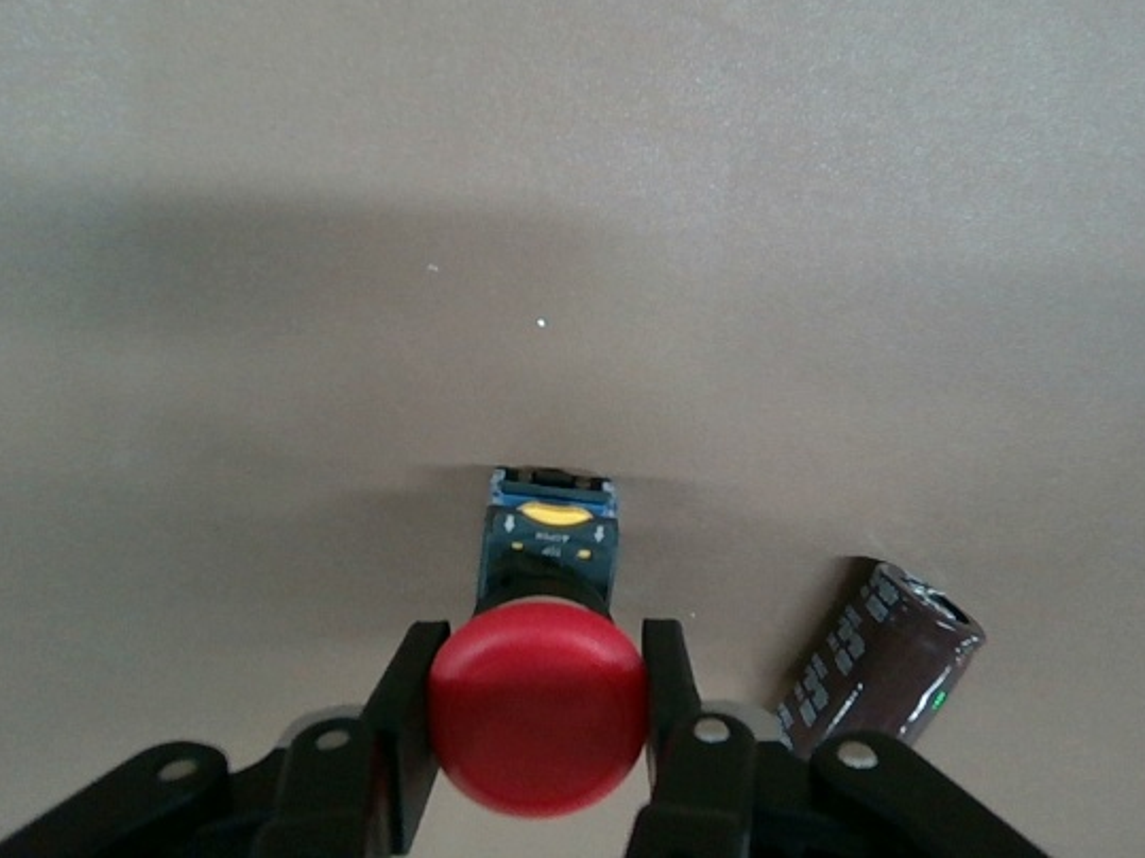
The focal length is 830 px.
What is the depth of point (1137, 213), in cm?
20.2
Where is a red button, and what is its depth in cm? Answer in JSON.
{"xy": [536, 699], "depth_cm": 13.5}
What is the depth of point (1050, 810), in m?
0.240
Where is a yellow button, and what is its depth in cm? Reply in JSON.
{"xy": [540, 512], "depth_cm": 17.1}
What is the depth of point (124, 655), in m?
0.208
